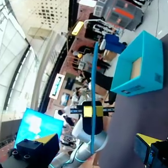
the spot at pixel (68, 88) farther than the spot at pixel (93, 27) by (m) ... 2.20
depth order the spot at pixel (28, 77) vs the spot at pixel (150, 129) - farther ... spot at pixel (28, 77)
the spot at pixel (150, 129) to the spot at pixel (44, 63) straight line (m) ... 6.72
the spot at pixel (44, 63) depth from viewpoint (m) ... 6.32
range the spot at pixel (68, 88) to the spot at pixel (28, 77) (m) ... 2.84
